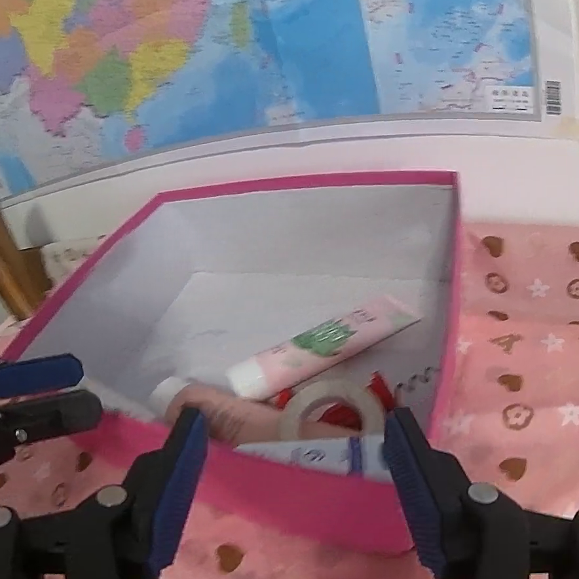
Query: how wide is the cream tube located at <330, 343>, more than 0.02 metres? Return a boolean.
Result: True
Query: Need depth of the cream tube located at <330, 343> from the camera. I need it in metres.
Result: 0.281
